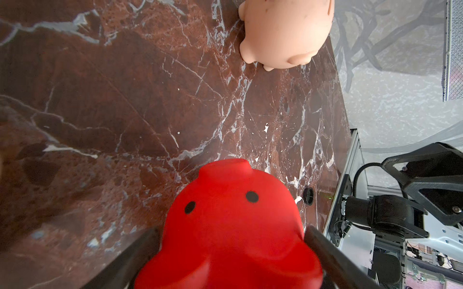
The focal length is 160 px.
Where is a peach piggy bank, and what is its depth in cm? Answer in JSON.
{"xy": [287, 26], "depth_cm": 16.8}
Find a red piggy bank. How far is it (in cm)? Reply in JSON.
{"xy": [243, 242], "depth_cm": 7.7}
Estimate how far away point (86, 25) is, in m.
0.12
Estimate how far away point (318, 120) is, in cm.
39.7
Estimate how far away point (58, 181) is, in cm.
10.7
